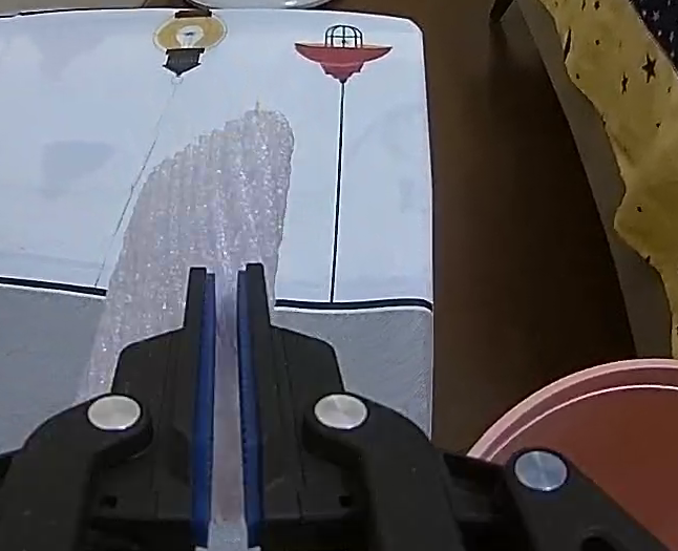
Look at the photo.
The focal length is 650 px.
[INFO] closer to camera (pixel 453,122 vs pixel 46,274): Pixel 46,274
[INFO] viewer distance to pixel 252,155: 18.7cm
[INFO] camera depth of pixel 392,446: 8.1cm
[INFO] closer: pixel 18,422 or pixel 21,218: Pixel 18,422
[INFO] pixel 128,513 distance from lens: 7.2cm
